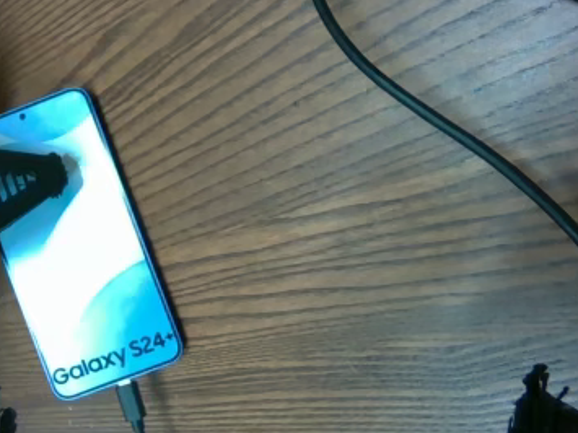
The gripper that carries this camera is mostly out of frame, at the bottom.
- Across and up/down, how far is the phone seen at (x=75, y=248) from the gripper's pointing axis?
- Go 4.0 in to the left and 2.4 in down.
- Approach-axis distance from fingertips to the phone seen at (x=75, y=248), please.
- About 7.2 in along the axis.
